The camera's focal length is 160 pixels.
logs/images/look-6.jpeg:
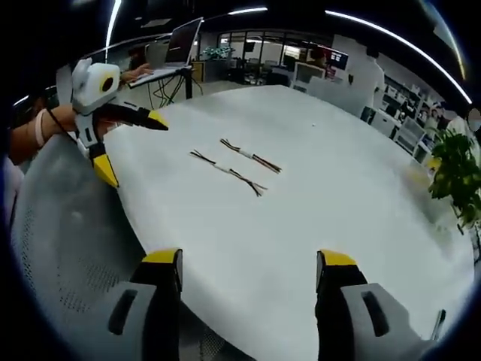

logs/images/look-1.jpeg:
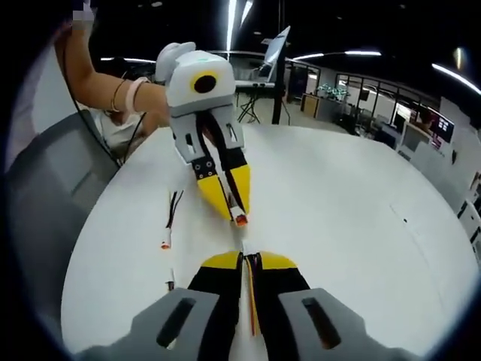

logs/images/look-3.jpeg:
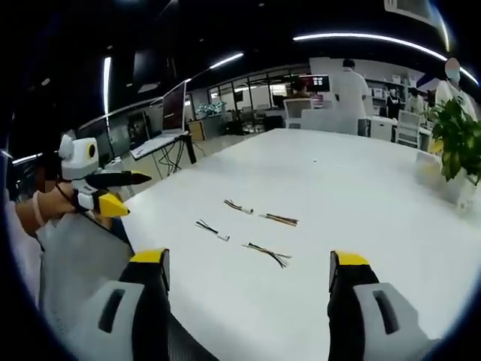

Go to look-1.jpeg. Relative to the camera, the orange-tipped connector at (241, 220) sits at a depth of 6.1 in.
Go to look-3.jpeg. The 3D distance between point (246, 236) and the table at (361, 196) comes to 11.8 in.
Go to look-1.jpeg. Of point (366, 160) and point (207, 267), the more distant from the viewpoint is point (366, 160).
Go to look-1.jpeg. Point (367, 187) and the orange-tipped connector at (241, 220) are 12.0 in apart.
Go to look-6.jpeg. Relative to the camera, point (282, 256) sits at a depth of 7.5 in.
